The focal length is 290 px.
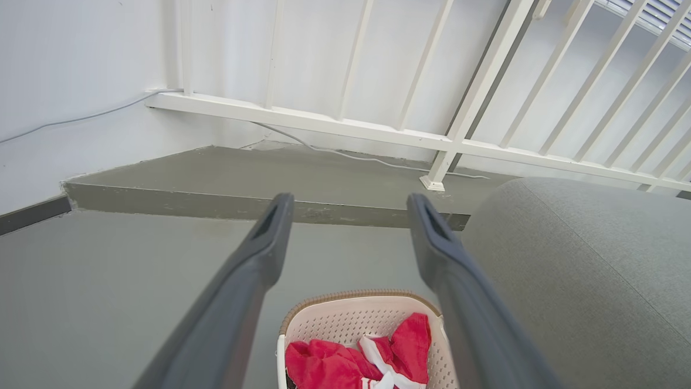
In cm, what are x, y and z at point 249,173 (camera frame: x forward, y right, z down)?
(81.1, -27.3, -6.0)

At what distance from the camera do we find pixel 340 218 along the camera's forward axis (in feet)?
2.705

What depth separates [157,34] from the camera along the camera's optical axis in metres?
0.599

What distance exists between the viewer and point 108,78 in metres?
0.565

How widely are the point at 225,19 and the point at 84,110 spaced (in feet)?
1.275

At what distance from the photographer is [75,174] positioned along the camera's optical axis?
24.07 inches

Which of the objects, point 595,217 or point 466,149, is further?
point 466,149

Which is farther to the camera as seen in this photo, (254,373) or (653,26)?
(653,26)

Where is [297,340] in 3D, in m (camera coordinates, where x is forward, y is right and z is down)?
(0.477, -0.080, 0.241)

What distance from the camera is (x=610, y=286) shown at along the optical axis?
432mm

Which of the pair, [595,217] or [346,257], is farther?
[346,257]

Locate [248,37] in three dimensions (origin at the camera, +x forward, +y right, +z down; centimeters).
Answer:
(78.8, -27.3, -44.2)

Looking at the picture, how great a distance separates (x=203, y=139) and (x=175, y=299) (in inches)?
19.27

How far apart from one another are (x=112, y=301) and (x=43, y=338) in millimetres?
106

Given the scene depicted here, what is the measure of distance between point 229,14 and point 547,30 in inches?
38.63

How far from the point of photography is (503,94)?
3.442ft

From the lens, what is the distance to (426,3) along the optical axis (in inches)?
34.62

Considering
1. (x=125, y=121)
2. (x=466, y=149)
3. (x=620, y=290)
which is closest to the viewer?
(x=620, y=290)

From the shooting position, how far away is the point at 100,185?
62.4 cm

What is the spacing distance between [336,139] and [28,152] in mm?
804

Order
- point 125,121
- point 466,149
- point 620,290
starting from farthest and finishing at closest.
point 466,149 > point 125,121 > point 620,290

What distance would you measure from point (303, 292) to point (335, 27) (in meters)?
0.780

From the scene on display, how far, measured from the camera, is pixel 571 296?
18.49 inches
